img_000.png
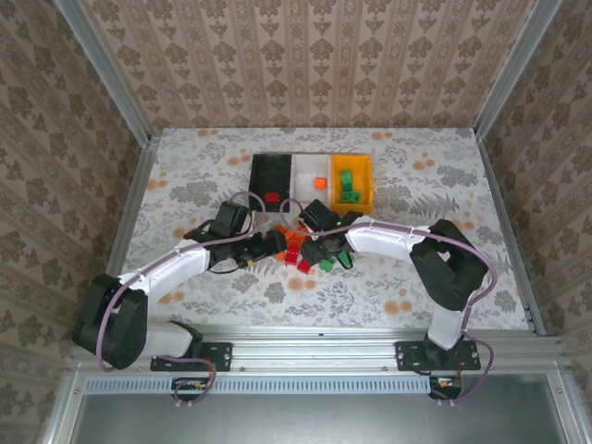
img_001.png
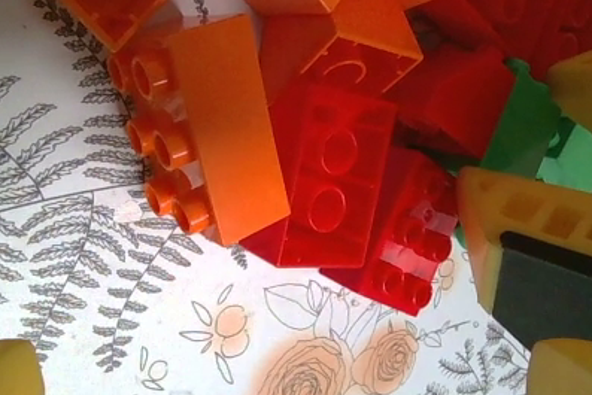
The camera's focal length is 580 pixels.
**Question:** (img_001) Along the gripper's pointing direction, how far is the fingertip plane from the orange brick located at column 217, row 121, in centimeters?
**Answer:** 4.3

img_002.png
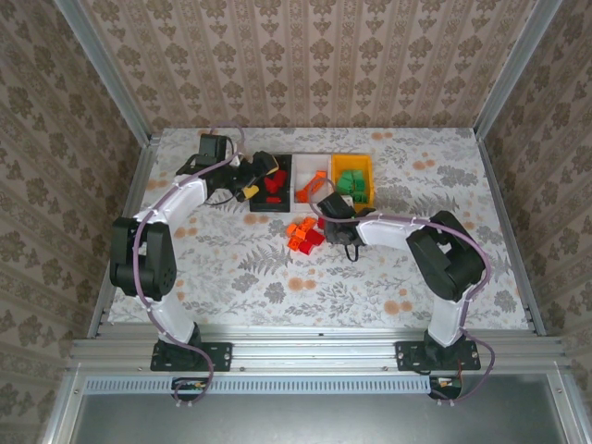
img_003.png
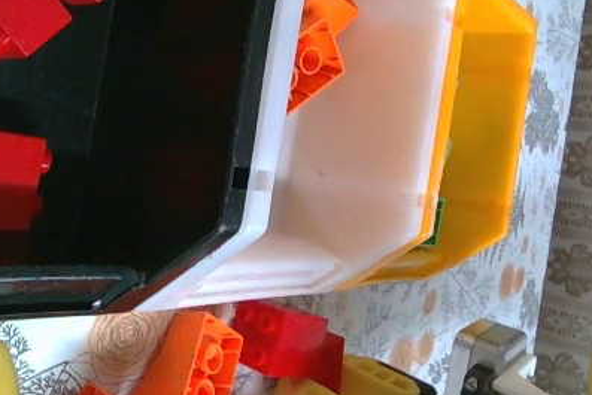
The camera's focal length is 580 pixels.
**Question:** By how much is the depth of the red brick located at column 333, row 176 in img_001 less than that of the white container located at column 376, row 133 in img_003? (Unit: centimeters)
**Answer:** 12.8

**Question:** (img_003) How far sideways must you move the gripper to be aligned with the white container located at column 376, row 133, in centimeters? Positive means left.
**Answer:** -3.9

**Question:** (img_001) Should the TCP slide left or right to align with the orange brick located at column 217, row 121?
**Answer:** left

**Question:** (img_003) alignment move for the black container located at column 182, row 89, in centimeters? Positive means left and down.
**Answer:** [3.9, -0.5]

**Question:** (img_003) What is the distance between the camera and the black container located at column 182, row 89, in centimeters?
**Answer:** 19.4

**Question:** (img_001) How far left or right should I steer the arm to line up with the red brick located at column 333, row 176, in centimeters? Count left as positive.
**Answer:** -0.9

